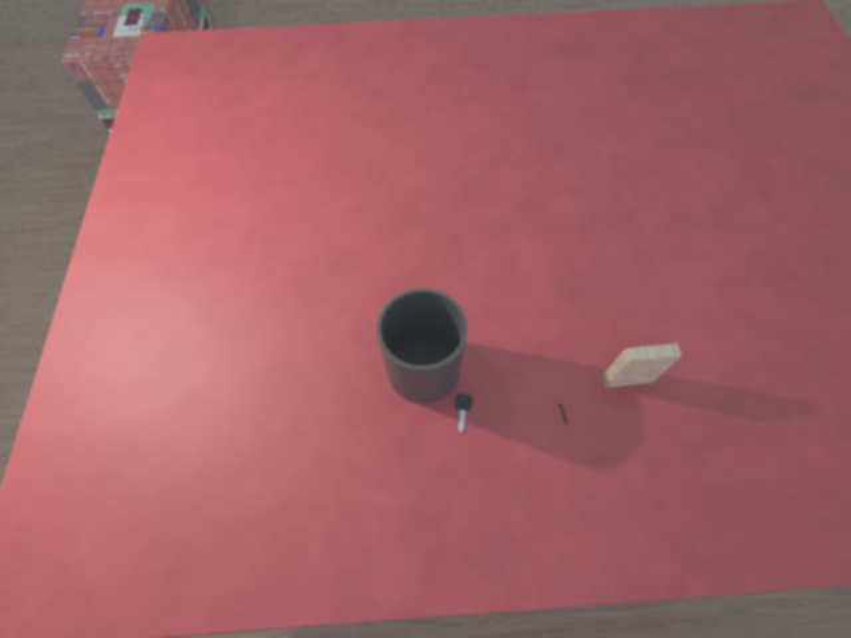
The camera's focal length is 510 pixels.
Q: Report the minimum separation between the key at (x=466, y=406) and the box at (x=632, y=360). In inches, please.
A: 6.6 inches
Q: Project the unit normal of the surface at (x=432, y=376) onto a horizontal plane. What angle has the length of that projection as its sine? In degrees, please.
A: 89°
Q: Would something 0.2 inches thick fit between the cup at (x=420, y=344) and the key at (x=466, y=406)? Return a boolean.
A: true
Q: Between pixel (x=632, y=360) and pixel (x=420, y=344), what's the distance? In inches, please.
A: 10.0 inches
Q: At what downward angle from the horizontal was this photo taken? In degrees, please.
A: 63°
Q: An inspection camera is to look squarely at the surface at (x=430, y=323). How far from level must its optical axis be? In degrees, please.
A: 1°
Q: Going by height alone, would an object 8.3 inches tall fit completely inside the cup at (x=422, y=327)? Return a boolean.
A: false
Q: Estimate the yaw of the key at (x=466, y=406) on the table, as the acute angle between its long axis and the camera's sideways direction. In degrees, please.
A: 82°
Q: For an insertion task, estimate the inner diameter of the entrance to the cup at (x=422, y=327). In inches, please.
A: 3.5 inches
